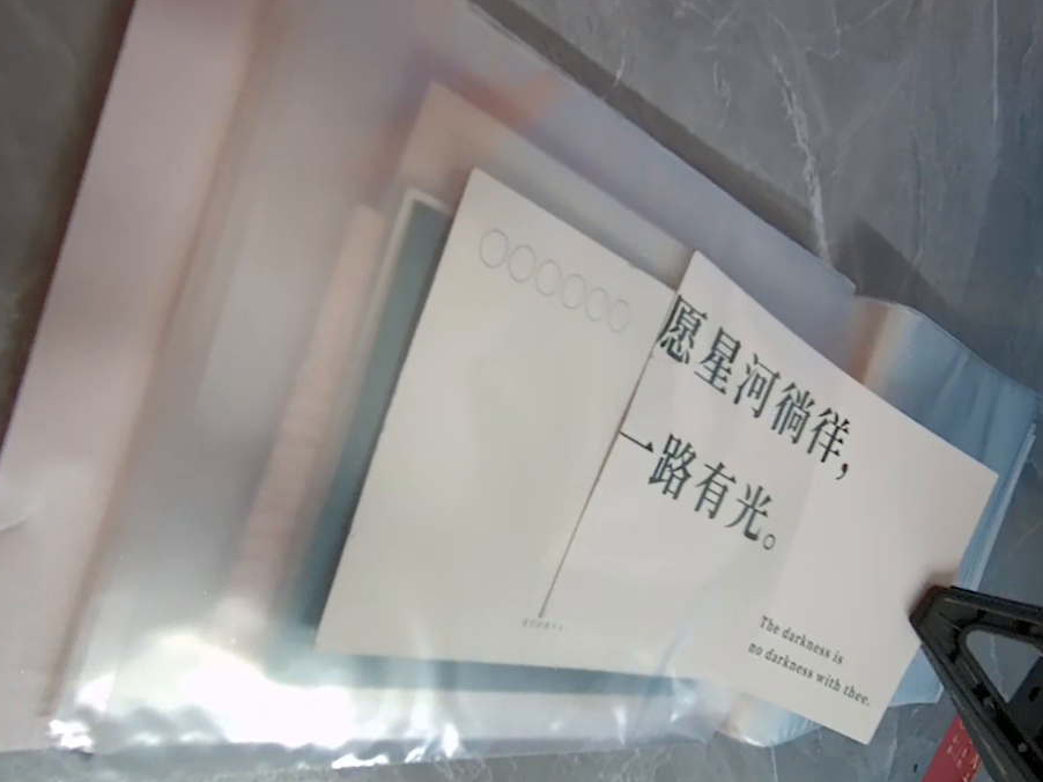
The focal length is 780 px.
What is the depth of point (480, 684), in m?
0.18
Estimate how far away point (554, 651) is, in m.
0.19
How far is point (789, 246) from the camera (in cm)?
22.0
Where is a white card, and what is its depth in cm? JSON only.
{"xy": [539, 319], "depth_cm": 16.2}
